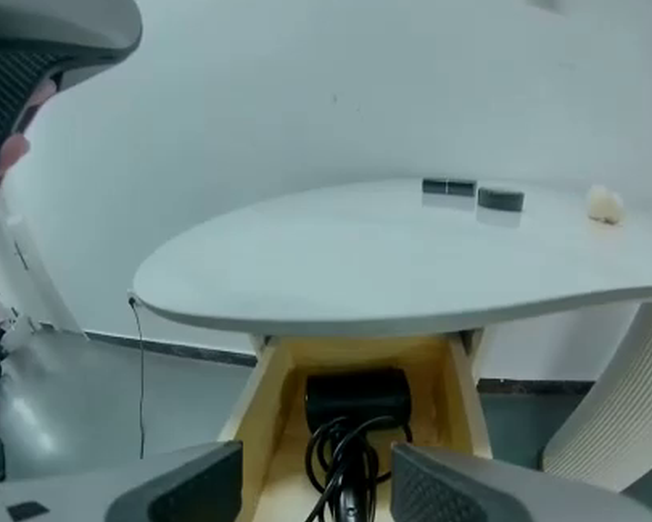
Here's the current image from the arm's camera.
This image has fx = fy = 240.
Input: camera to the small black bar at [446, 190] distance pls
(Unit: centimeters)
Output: 33.5 centimeters
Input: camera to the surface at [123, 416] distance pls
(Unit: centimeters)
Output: 86.4 centimeters
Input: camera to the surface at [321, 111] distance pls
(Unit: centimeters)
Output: 62.3 centimeters
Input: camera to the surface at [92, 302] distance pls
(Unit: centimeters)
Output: 123.9 centimeters
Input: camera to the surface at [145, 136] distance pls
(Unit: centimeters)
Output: 75.6 centimeters
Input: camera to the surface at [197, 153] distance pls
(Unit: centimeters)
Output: 74.2 centimeters
